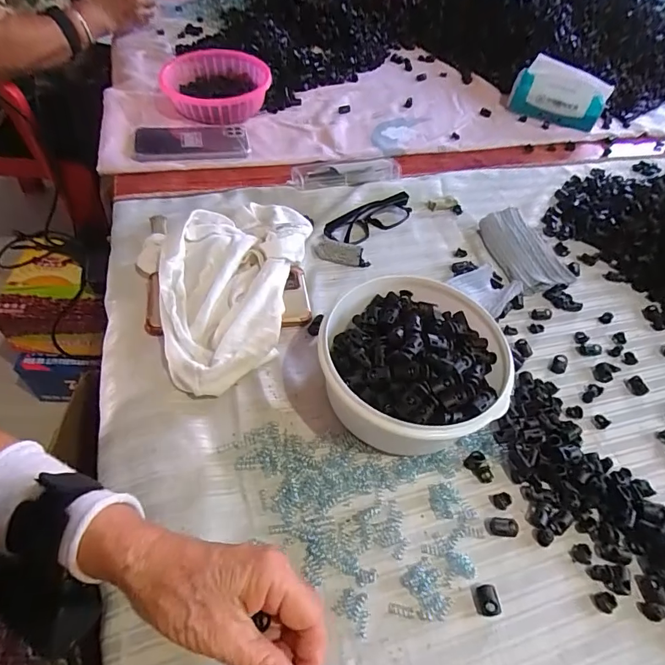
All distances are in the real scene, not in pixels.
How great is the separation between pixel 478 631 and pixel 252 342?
0.938 feet

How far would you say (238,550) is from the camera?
0.849 feet

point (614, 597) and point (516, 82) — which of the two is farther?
point (516, 82)

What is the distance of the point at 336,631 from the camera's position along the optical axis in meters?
0.299

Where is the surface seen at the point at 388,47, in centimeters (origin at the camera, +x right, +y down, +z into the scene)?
(14.1, -72.2, 109.5)

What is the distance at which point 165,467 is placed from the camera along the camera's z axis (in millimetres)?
352

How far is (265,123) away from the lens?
0.749m

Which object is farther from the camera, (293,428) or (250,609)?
(293,428)

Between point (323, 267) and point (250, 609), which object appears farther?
point (323, 267)

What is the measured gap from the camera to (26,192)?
3.028 feet

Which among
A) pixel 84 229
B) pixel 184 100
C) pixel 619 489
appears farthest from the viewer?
pixel 84 229

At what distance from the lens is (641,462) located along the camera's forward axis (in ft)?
1.299

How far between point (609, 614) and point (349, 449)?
8.81 inches

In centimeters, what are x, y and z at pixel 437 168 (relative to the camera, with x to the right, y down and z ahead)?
(17.5, -27.2, 71.7)

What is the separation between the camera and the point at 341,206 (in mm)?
586

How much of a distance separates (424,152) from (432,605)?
26.00 inches

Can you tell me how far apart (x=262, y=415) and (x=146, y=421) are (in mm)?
101

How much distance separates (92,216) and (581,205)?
2.970 ft

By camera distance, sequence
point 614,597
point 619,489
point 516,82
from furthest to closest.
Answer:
point 516,82, point 619,489, point 614,597

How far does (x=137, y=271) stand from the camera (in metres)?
0.478

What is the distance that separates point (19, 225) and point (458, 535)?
108.3 centimetres

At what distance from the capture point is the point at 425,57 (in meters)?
1.065

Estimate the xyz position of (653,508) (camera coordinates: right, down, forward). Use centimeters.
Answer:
(26.4, 14.5, 35.6)
